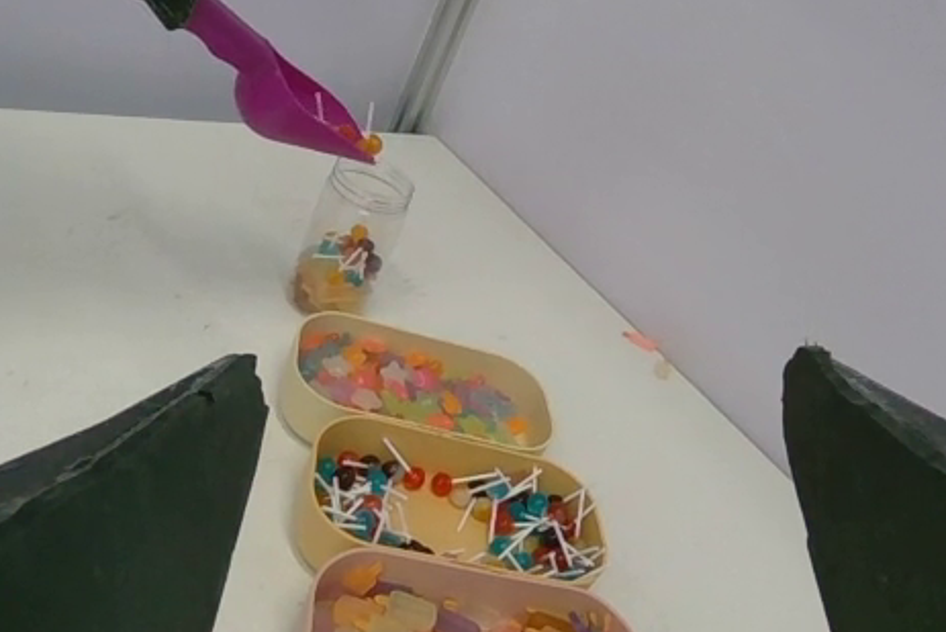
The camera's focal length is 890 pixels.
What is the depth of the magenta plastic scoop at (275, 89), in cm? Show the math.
True size ≈ 4.6 cm
Endpoints: (247, 124), (295, 66)
Size in the image = sqrt((295 - 247)^2 + (124 - 66)^2) = 75 px
Distance = focal length * true size / size in the image = 890 * 4.6 / 75 = 54.6 cm
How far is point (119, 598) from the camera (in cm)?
9.5
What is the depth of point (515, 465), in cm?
58.8
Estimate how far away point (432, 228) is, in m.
0.896
